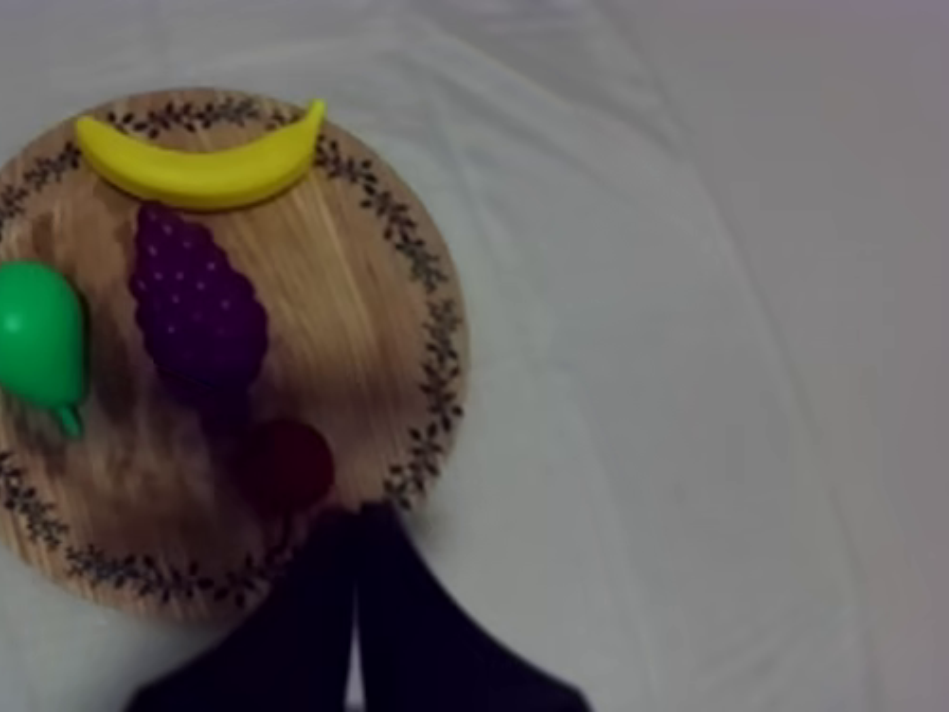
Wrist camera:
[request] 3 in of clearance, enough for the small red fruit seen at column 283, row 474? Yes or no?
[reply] yes
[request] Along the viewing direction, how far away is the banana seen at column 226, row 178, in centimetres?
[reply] Around 38.3 cm.
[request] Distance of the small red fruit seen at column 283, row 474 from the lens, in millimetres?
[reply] I'd estimate 345 mm.
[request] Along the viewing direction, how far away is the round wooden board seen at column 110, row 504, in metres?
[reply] Around 0.355 m.
